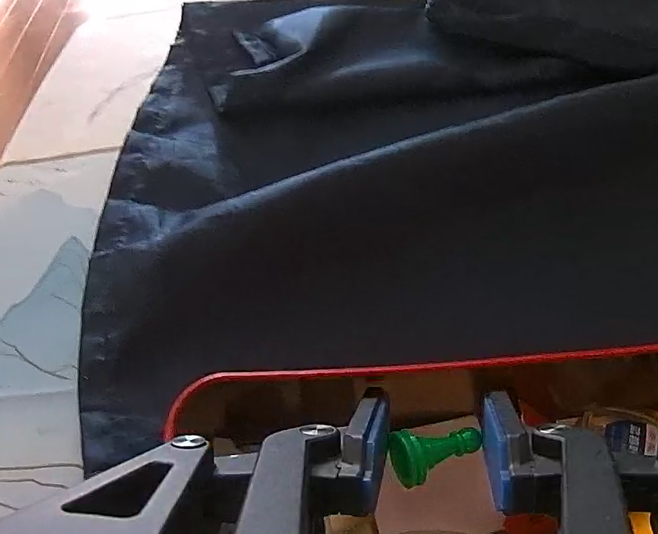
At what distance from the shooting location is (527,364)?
0.162 m

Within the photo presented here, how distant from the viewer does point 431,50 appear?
1.191ft

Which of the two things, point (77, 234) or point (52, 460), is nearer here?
point (52, 460)

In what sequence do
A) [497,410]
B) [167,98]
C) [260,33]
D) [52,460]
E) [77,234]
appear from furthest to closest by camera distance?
[260,33] → [167,98] → [77,234] → [52,460] → [497,410]

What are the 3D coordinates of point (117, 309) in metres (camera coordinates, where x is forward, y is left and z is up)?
(0.230, 0.087, -0.017)

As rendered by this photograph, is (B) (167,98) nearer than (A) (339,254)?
No

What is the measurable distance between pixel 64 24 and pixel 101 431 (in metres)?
2.207

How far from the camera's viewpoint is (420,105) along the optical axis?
0.327 meters

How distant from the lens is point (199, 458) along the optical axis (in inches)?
3.65

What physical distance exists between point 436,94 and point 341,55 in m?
0.063

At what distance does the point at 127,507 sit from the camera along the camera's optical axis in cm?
8.3

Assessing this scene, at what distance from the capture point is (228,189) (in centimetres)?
28.6

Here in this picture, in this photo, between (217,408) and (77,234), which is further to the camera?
(77,234)

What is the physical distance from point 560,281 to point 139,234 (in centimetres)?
19.3

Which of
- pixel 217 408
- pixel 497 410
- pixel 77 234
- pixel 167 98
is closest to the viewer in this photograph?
pixel 497 410

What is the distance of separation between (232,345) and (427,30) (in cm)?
26.6

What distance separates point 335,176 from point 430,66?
142mm

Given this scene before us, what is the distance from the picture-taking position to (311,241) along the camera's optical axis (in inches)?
9.49

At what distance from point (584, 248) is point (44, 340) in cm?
24.9

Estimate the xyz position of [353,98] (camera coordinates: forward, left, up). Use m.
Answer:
(0.320, -0.012, 0.094)

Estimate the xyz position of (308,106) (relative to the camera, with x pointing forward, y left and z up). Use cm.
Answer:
(31.5, 1.3, 8.8)

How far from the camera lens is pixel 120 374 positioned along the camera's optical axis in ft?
0.709

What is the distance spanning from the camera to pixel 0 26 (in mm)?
1974
